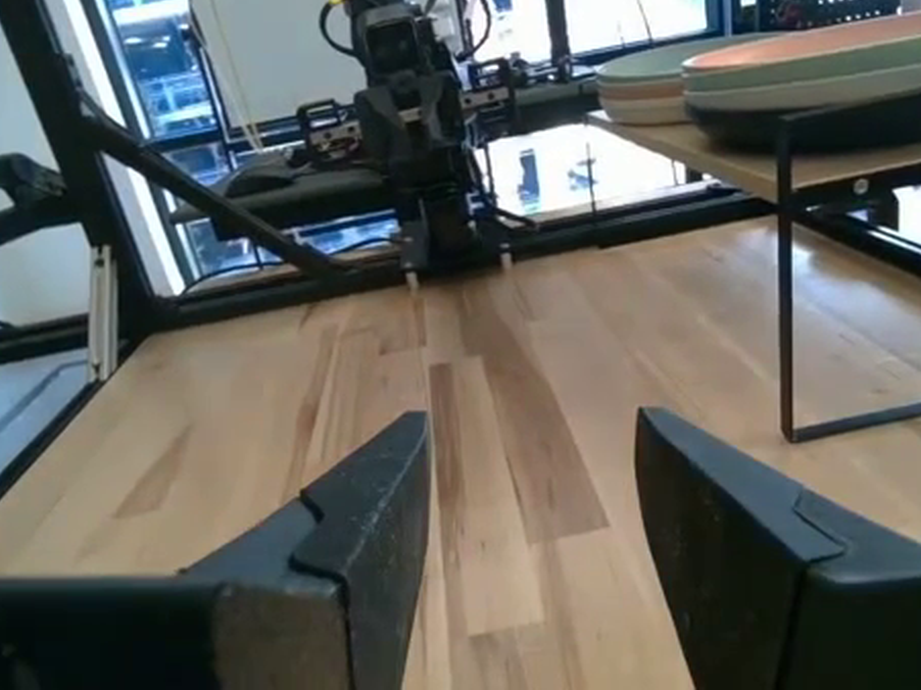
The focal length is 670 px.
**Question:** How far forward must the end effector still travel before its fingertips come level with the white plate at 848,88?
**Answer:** 0.252 meters forward.

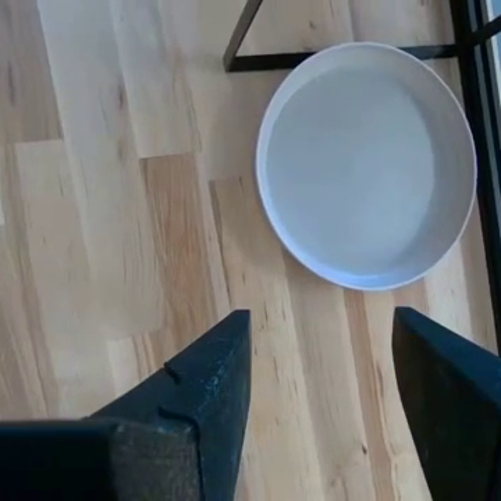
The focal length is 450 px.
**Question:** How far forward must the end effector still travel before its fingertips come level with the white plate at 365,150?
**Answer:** 0.271 meters forward.

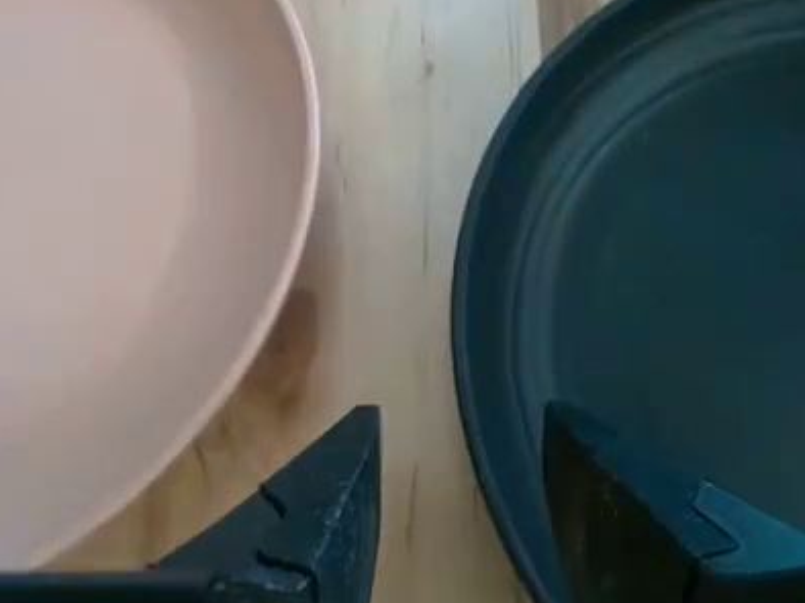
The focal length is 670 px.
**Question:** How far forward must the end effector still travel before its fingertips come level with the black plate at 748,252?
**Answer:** 0.057 meters forward.

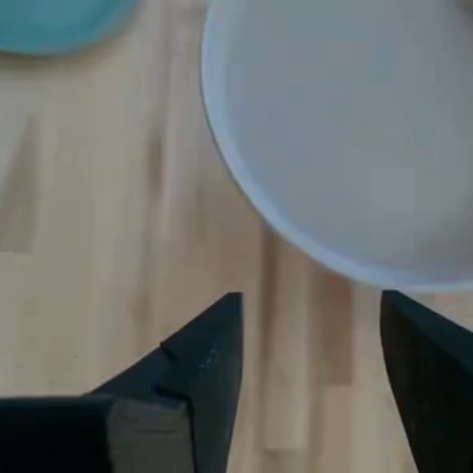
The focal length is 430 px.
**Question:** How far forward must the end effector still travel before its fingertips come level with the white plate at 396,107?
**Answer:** 0.126 meters forward.

